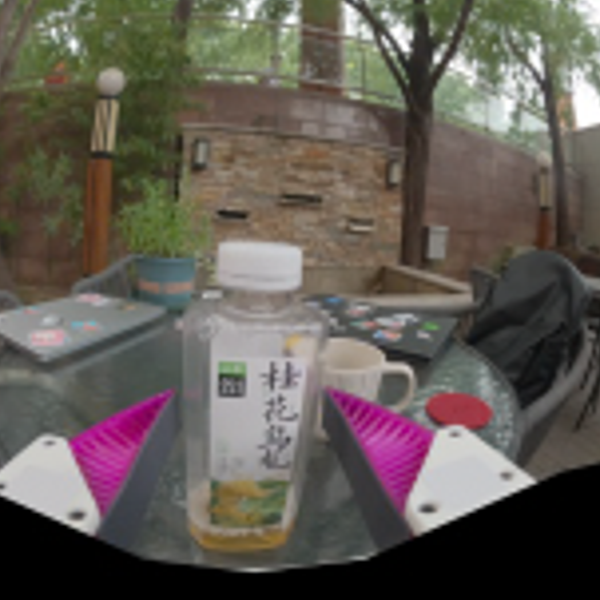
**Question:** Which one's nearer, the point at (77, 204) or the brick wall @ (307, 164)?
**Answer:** the point at (77, 204)

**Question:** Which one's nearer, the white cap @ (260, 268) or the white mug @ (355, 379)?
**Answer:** the white cap

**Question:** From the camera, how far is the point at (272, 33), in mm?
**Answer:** 2909 mm

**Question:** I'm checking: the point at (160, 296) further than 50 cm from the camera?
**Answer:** yes

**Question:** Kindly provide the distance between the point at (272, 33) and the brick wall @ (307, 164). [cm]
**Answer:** 155.5 cm

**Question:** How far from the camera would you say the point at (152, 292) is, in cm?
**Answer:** 66.9 cm

